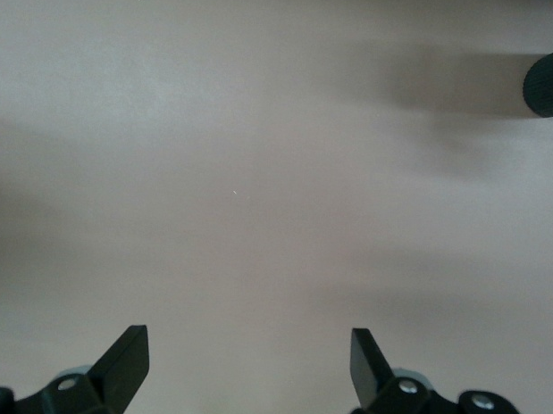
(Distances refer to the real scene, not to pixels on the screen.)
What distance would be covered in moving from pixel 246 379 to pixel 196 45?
0.580 metres

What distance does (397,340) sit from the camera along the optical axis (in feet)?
1.984

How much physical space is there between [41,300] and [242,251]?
380mm

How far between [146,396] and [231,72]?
1.978 feet

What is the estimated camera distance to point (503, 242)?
570mm

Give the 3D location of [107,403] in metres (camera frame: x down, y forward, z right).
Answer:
(0.067, 0.116, -0.058)

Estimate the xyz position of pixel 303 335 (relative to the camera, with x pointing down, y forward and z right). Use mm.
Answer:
(229, 610, 48)

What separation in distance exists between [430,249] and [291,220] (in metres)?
0.237

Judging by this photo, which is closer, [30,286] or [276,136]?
[276,136]

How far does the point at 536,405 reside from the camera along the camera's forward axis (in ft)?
2.015

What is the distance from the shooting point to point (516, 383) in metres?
0.609

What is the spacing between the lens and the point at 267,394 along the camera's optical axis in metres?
0.631

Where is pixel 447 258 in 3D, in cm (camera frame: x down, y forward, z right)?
(8.6, 57.8, 28.7)

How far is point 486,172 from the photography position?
0.553m

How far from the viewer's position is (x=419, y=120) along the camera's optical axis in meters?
0.544

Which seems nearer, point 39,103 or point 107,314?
point 39,103

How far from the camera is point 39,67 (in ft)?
1.809

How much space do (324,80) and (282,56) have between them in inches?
2.95

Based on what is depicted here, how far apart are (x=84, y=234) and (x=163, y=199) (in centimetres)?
15.7

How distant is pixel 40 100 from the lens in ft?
1.837
